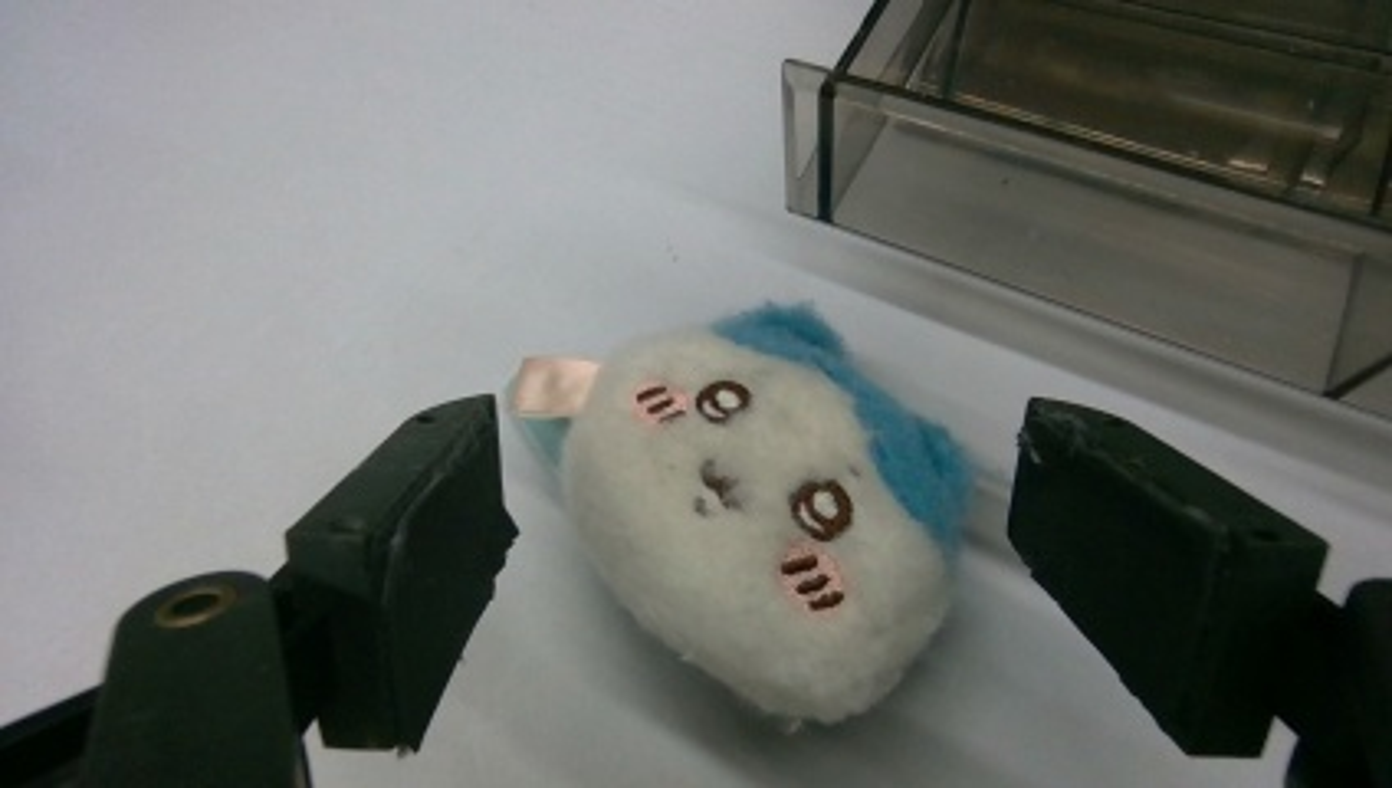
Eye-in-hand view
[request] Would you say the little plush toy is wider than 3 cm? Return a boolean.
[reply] True
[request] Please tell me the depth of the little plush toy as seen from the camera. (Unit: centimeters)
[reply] ~9.4 cm
